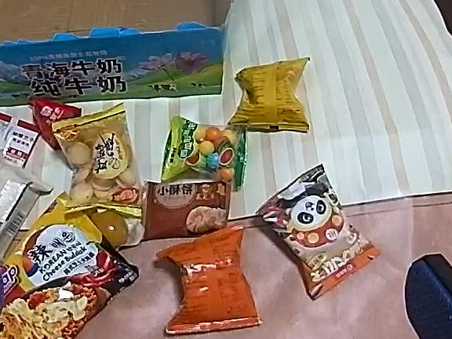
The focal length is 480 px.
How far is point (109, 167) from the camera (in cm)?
46.5
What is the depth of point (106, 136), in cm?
48.1
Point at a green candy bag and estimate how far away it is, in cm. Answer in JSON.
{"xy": [205, 151], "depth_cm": 47.7}
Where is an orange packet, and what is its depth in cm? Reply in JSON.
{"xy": [211, 279], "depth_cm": 39.2}
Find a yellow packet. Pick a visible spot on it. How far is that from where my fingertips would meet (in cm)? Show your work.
Where the fingertips would meet: pixel (206, 248), depth ≈ 12.9 cm
Yellow packet: pixel (271, 94), depth ≈ 48.3 cm
Ahead = object depth - fingertip depth = 48.3 - 12.9 = 35.4 cm
Right of the fingertips ≈ 6.8 cm
Down from the fingertips ≈ -5.7 cm
Straight-line distance = √(ahead² + right² + down²) = √(35.4² + 6.8² + (-5.7)²) = 36.5 cm
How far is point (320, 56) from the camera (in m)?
0.543
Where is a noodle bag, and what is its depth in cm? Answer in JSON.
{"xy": [62, 292], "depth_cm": 39.9}
